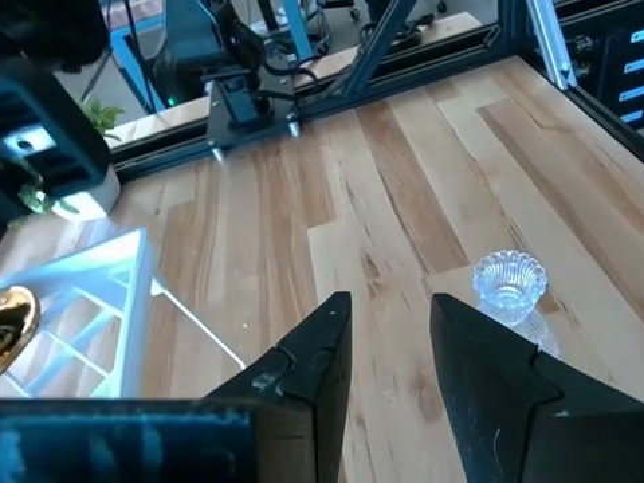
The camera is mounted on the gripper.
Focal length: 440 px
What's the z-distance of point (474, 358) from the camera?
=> 76 millimeters, roughly.
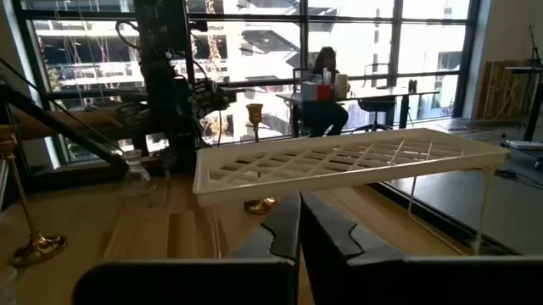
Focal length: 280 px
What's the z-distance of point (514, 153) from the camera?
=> 2947 millimeters, roughly.
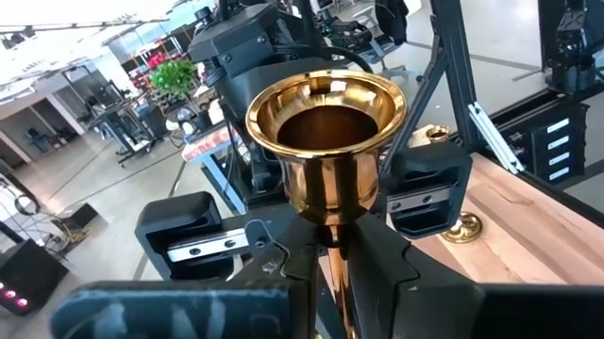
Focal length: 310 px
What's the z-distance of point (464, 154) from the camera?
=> 170 millimeters, roughly.
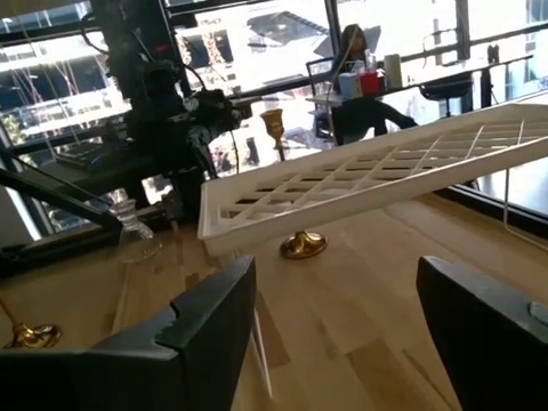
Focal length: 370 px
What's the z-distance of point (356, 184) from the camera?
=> 280 millimeters, roughly.
